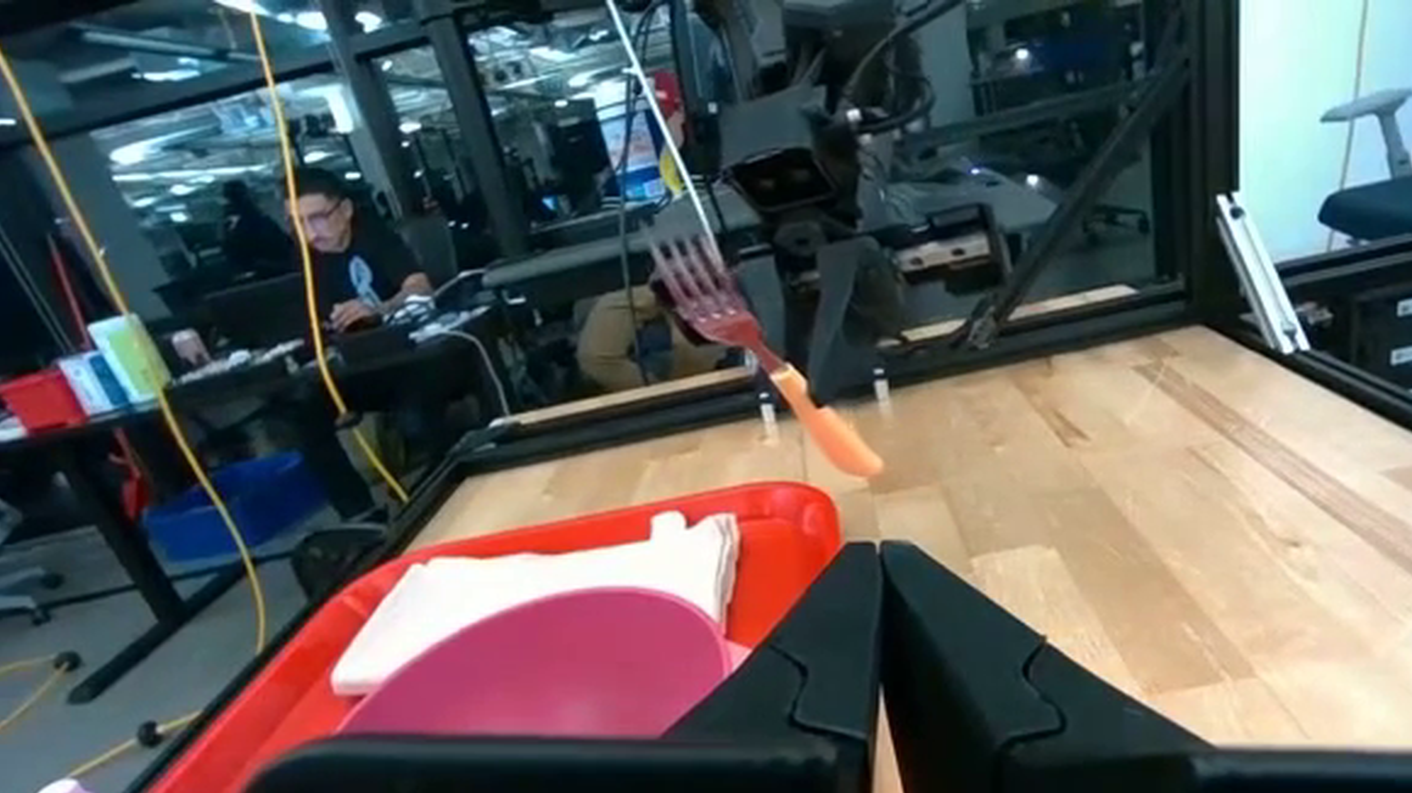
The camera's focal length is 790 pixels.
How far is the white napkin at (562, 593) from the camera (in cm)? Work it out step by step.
Real span ≈ 23.9 cm
Edge pixels: (356, 635), (735, 558)
Span in the image = √((735 - 356)² + (635 - 558)²) = 387 px
Distance from the camera = focal length · real span / span in the image = 790 · 23.9 / 387 = 48.8 cm
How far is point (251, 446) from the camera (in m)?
3.26
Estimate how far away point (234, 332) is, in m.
2.33
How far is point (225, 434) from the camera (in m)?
3.26
